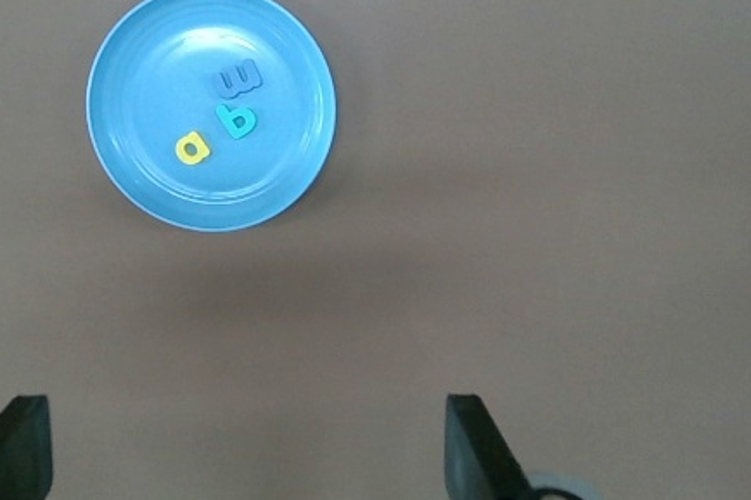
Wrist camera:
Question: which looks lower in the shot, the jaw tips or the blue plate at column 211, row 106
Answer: the jaw tips

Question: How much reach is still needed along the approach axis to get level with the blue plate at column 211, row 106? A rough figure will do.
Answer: 391mm

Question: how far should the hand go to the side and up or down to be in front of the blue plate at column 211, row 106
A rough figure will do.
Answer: left: 56mm, up: 69mm

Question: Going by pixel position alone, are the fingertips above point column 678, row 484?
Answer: yes

